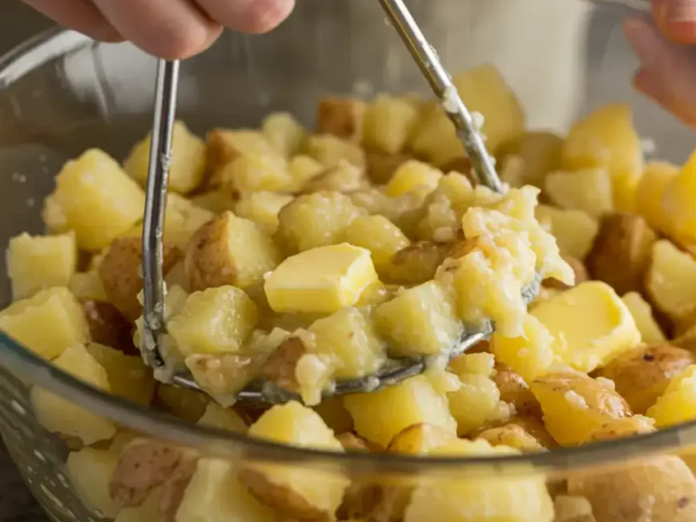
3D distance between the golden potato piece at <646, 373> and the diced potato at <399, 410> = 7.8 cm
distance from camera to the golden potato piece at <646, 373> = 40.4 cm
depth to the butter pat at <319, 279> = 37.7 cm
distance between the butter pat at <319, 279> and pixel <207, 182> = 15.0 cm
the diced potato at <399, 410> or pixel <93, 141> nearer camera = the diced potato at <399, 410>
